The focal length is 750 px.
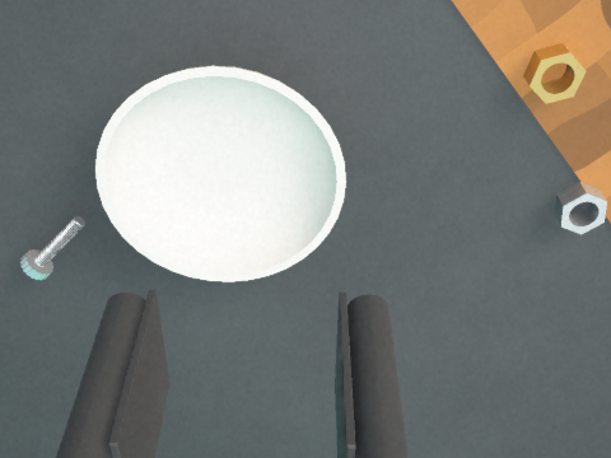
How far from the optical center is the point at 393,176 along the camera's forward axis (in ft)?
0.909

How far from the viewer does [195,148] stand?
0.264m

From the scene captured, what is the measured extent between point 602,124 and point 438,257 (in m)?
0.079

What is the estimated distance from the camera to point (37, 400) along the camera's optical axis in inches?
13.38

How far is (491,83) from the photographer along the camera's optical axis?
0.843ft

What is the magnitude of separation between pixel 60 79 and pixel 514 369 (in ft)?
0.741

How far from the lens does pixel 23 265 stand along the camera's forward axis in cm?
28.4

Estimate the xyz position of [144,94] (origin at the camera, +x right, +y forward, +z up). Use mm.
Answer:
(-50, 233, 42)

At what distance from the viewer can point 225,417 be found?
34.9 cm

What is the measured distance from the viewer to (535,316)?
1.043 ft

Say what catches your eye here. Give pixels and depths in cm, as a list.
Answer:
- bowl (220, 173): 27.0 cm
- nut (587, 215): 28.4 cm
- bolt (43, 257): 28.5 cm

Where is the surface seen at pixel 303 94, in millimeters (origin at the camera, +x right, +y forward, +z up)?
(-1, 258, 46)

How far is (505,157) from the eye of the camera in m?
0.274

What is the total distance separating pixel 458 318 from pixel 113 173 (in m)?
0.156
